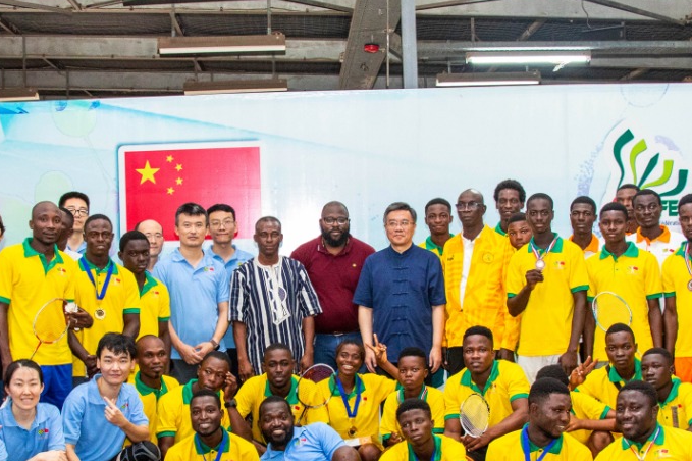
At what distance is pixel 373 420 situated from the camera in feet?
21.5

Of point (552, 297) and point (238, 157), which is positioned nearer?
point (552, 297)

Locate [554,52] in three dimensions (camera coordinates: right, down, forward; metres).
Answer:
(2.54, -2.17, 13.84)

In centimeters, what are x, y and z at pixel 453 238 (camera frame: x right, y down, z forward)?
(72, 6, 762)

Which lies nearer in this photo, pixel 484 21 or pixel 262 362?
pixel 262 362

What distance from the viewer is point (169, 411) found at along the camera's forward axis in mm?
6406

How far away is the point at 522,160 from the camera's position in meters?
8.65

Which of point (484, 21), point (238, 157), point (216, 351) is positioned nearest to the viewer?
point (216, 351)

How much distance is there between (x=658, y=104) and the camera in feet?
28.5

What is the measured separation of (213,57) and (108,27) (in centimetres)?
151

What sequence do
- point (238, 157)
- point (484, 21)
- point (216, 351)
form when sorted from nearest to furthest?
point (216, 351)
point (238, 157)
point (484, 21)

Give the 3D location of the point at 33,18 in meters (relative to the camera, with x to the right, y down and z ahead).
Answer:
(-4.07, -2.74, 14.32)

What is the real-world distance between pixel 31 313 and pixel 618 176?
4.55 m

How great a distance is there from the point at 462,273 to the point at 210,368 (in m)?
2.01

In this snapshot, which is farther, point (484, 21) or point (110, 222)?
point (484, 21)

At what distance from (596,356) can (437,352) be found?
100 centimetres

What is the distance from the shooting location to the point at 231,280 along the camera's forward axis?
23.1ft

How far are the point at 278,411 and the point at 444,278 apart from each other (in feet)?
5.73

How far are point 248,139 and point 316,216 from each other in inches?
31.4

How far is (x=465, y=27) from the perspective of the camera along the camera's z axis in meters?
14.8

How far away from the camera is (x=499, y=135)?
8.64 metres

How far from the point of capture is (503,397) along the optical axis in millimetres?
6493

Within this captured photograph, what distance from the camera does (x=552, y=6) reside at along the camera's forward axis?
547 inches
